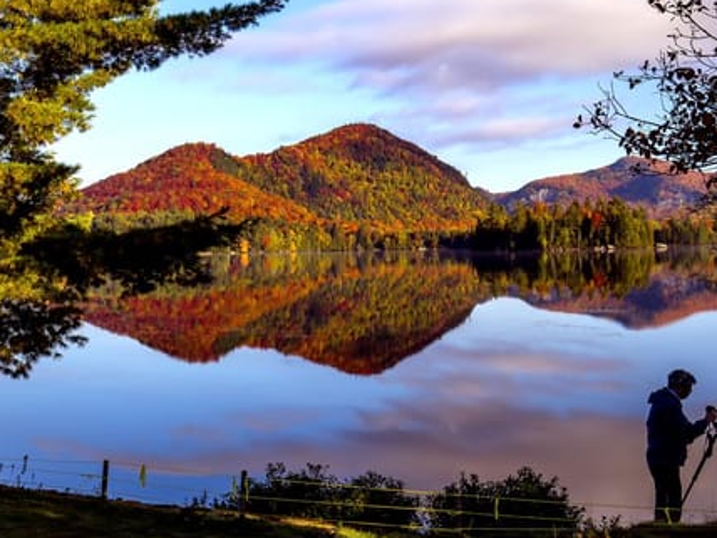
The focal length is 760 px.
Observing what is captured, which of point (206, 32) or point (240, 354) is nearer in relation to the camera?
point (206, 32)

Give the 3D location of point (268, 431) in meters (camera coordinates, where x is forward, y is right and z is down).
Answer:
(26.71, -3.16, 5.72)

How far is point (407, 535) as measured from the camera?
36.2 feet

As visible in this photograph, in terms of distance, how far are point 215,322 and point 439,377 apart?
2817 centimetres

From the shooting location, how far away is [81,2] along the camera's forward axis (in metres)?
12.7

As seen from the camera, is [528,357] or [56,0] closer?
[56,0]

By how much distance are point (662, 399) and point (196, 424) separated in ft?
66.2

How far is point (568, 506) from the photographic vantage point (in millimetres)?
13033

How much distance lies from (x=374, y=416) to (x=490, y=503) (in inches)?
646

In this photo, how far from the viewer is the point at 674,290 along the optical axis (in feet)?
253

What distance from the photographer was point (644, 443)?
24.8 m

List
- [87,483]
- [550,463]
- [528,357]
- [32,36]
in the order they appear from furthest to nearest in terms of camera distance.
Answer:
1. [528,357]
2. [550,463]
3. [87,483]
4. [32,36]

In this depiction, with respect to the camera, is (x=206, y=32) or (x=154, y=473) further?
(x=154, y=473)

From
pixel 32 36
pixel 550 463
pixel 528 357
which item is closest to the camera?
pixel 32 36

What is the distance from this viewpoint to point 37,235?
11.4m

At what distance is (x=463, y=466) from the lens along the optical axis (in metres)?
22.6

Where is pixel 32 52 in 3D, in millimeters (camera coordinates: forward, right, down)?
(12390, -5447, -3619)

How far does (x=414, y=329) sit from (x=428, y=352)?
9.14m

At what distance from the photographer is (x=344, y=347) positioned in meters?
45.9

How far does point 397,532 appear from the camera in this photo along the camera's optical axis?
11.7 metres

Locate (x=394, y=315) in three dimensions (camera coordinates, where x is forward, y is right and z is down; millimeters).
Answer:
(63261, 2896, 3859)

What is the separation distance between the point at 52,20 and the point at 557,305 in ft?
199

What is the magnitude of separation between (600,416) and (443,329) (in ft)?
89.5
